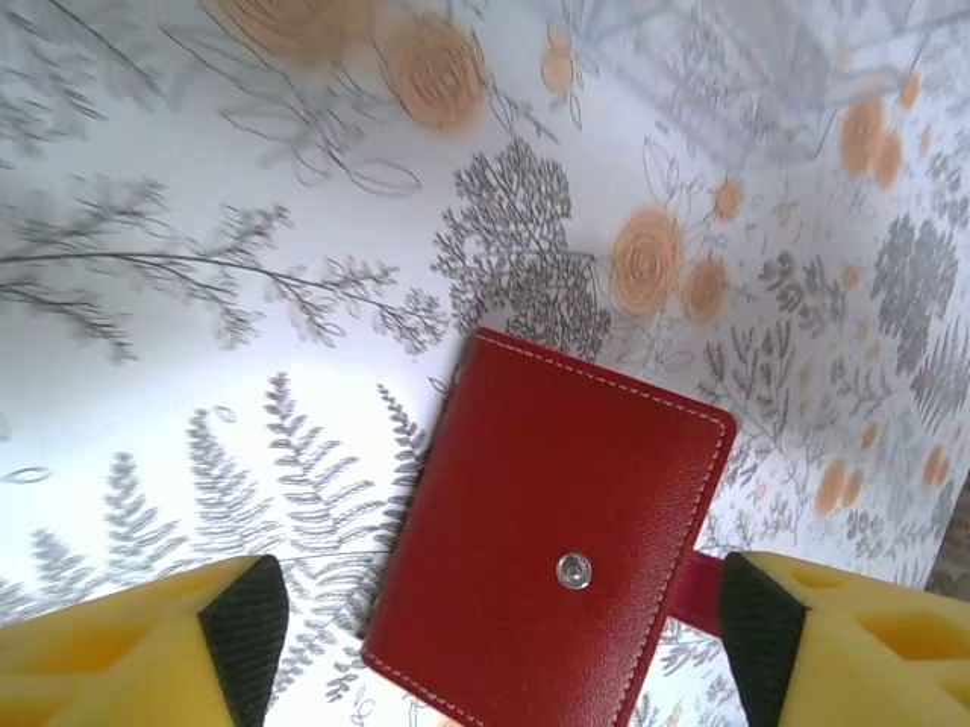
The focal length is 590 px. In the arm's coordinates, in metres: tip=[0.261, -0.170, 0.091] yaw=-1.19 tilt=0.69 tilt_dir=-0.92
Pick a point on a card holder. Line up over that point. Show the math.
Card holder: at (540, 568)
Where the gripper would land: (308, 432)
Gap right in the picture ≈ 0.041 m
Gap up in the picture ≈ -0.037 m
Picture right, in the arm's axes = (cos(yaw), sin(yaw)) = (cos(-1.19), sin(-1.19)) = (0.372, -0.928)
Picture up, in the arm's axes = (-sin(yaw), cos(yaw)) = (0.928, 0.372)
Move = gap right × picture right + gap up × picture up = 0.041 × (0.372, -0.928) + (-0.037) × (0.928, 0.372) = (-0.019, -0.052) m
Target = tip + move = (0.261, -0.170) + (-0.019, -0.052) = (0.242, -0.222) m
Distance to move = √((-0.019)² + (-0.052)²) = 0.055 m
Lined up already (within 0.02 m)? 0.055 ≥ 0.02, so no
